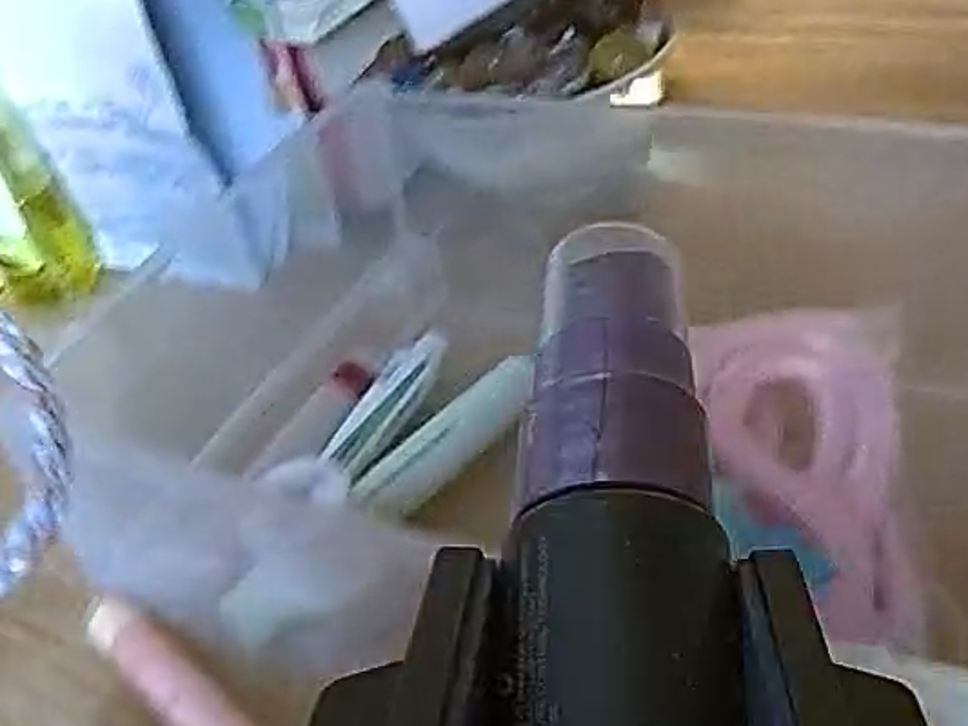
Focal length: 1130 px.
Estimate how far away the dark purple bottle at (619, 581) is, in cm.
11.2
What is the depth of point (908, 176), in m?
0.28
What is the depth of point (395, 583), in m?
0.20
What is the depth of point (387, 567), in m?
0.19
